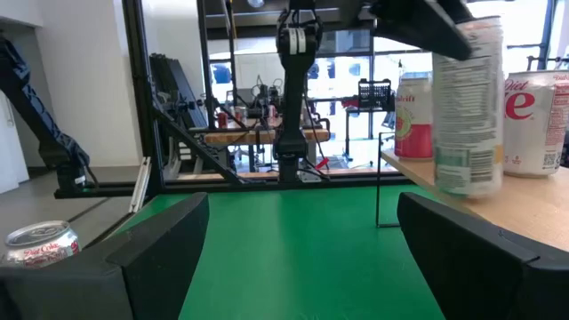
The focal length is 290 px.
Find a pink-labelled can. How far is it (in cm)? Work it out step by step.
Pixel: (413, 100)
Edges: (413, 78), (413, 159)
Size in the image = 159 - 78 = 81 px
Actual size ≈ 12.0 cm
Distance = focal length · actual size / size in the image = 290 · 12.0 / 81 = 43.0 cm
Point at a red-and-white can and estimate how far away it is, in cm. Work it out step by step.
Pixel: (536, 114)
Edges: (536, 71), (536, 176)
Size in the image = 176 - 71 = 105 px
Actual size ≈ 12.1 cm
Distance = focal length · actual size / size in the image = 290 · 12.1 / 105 = 33.4 cm
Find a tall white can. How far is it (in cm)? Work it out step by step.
Pixel: (467, 80)
Edges: (468, 21), (468, 196)
Size in the image = 196 - 21 = 175 px
Actual size ≈ 14.6 cm
Distance = focal length · actual size / size in the image = 290 · 14.6 / 175 = 24.2 cm
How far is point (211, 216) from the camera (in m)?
0.680
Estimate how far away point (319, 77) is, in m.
4.148
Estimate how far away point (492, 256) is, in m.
0.066
